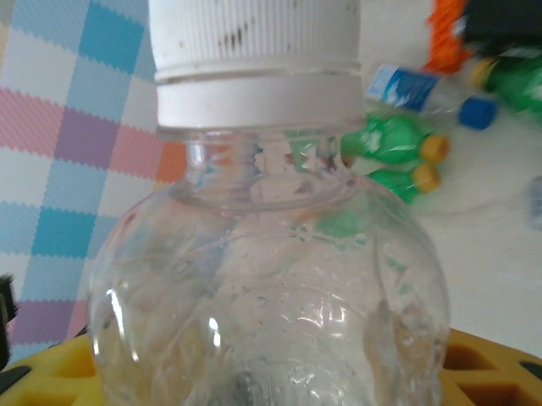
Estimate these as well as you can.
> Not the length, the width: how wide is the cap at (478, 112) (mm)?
Approx. 33 mm.
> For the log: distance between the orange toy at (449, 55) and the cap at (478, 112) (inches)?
Approx. 3.7 in.
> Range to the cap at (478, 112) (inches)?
Approx. 12.7 in.
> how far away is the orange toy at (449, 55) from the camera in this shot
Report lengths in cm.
Approx. 37.4 cm.
